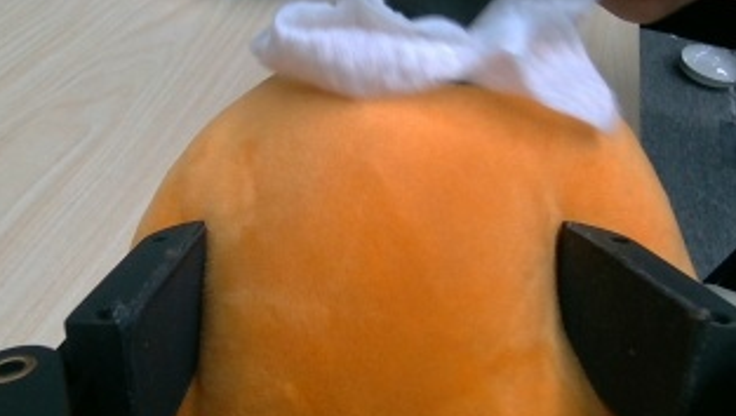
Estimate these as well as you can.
(1) Can you tell how far the wipe seen at column 426, row 38 is from the camera? Measure in mm.
Solution: 107mm
(2) Range to the spot at column 363, row 205? Measure in mm.
Solution: 86mm
(3) depth of the spot at column 269, row 264
Measure in mm.
Solution: 86mm
(4) checking depth order, the spot at column 186, row 59 or the spot at column 27, row 264 nearer the camera?
Solution: The spot at column 27, row 264
(5) Find the distance between the spot at column 520, row 146 and the camera. Measure in mm.
Solution: 95mm
(6) depth from camera for the spot at column 38, row 386
Measure in mm.
Solution: 57mm
(7) The spot at column 233, row 8 is how far from the camera? Measure in mm.
Solution: 283mm
